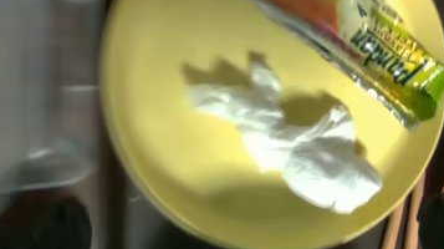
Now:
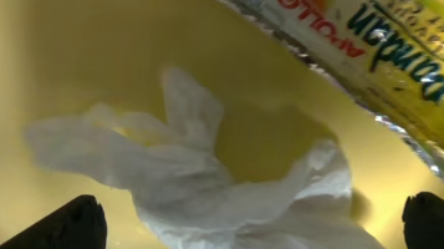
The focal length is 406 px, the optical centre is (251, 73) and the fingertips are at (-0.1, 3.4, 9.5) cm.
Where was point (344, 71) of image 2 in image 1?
[350, 66]
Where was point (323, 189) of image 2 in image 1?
[338, 133]
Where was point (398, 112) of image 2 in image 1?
[380, 89]
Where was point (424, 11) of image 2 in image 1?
[393, 32]
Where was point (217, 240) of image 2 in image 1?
[286, 149]
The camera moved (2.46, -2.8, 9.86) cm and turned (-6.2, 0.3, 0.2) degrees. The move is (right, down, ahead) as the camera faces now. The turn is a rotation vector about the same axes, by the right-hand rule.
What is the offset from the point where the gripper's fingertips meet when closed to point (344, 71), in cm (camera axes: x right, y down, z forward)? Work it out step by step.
Same point in image 1: (350, 66)
Lens distortion: small
Without the rotation = (350, 66) rotated by (6.2, -0.3, -0.2) degrees = (348, 21)
Parallax in y = 21 - 71 = -50 px
Pixels from centre = 21 - 73 = -52 px
Depth = (focal length * move down - pixels from centre * move ahead) / parallax = (406 * (-2.8) - (-52) * 9.86) / (-50) = (-1136.8 - (-512.72)) / (-50) = -624.08 / (-50) = 12.5 cm
Right of the camera = (x - centre x) * depth / focal length = (344 - 251) * 12.5 / 406 = 2.9 cm
Down from the camera = (y - centre y) * depth / focal length = (71 - 73) * 12.5 / 406 = -0.1 cm
From the fingertips = (right, down, depth) - fingertips = (2.9, -0.1, 12.5) - (-0.1, 3.4, 9.5) = (3.0, -3.5, 3.0) cm
If I closed now, would that point be between the fingertips? no
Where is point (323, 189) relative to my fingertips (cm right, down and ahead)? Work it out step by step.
Same point in image 1: (338, 133)
Lens distortion: small
Without the rotation = (338, 133) rotated by (6.2, -0.3, -0.2) degrees = (335, 88)
Parallax in y = 88 - 189 = -101 px
Pixels from centre = 88 - 73 = 15 px
Depth = (focal length * move down - pixels from centre * move ahead) / parallax = (406 * (-2.8) - 15 * 9.86) / (-101) = (-1136.8 - 147.9) / (-101) = -1284.7 / (-101) = 12.7 cm
Right of the camera = (x - centre x) * depth / focal length = (323 - 251) * 12.7 / 406 = 2.3 cm
Down from the camera = (y - centre y) * depth / focal length = (189 - 73) * 12.7 / 406 = 3.6 cm
From the fingertips = (right, down, depth) - fingertips = (2.3, 3.6, 12.7) - (-0.1, 3.4, 9.5) = (2.4, 0.2, 3.2) cm
If I closed now, would that point be between the fingertips? no
